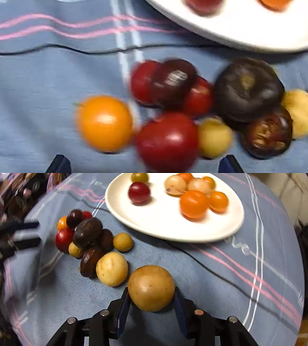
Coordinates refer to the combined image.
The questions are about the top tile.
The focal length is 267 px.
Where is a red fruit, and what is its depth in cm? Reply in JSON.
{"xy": [166, 144], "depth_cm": 15.3}
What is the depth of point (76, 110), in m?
0.190
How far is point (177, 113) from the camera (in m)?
0.164
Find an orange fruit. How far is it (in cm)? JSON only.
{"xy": [104, 123], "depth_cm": 16.2}
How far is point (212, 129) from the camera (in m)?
0.172
